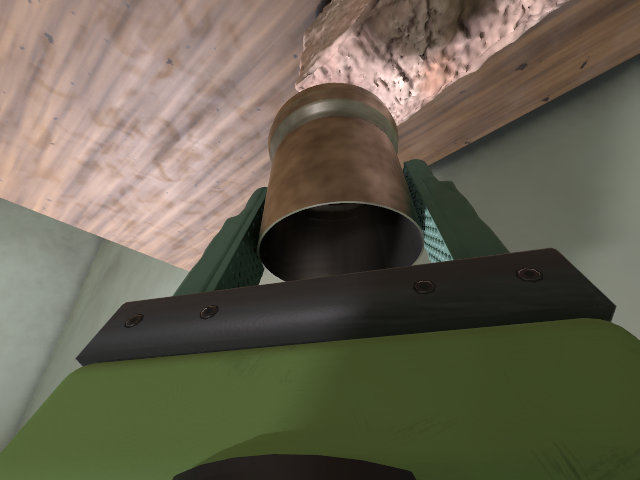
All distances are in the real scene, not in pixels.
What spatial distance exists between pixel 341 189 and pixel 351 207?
0.09m

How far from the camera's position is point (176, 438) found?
49 mm

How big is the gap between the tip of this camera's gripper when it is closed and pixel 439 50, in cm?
11.8

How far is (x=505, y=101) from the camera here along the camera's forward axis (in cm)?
32.6

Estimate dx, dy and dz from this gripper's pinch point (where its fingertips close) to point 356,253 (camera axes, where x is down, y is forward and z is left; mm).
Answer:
(35, 0, -10)

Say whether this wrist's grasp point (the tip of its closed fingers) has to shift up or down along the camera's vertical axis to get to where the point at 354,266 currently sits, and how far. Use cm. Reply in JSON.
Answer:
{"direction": "down", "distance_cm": 4.2}

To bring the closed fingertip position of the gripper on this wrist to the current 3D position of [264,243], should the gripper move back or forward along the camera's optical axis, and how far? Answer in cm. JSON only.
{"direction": "back", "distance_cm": 3.2}

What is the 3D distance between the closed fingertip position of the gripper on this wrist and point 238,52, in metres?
0.19

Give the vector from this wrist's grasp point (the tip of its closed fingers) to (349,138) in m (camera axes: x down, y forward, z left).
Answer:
(-0.017, -0.047, -0.002)

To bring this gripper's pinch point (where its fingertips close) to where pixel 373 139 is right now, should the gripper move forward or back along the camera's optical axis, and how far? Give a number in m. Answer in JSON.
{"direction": "back", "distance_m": 0.042}

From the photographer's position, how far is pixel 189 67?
0.955 feet

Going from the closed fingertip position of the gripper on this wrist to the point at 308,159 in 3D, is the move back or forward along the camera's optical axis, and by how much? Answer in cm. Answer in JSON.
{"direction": "back", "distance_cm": 5.2}

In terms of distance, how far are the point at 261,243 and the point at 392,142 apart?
0.289 ft

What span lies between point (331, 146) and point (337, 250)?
0.07 meters

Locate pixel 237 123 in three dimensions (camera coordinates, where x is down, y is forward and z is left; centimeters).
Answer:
(-12.7, 34.1, 9.0)

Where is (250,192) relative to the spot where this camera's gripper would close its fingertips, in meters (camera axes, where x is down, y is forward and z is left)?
(-0.038, 0.247, 0.106)

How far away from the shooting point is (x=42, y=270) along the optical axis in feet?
4.62

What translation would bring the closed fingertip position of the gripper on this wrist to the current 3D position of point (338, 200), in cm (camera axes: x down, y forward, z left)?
(1.3, -7.0, 0.4)

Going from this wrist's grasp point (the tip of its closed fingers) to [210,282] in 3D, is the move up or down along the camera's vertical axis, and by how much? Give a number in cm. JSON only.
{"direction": "down", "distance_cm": 4.2}

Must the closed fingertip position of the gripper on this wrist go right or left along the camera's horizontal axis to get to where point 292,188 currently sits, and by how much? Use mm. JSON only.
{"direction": "left", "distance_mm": 22}
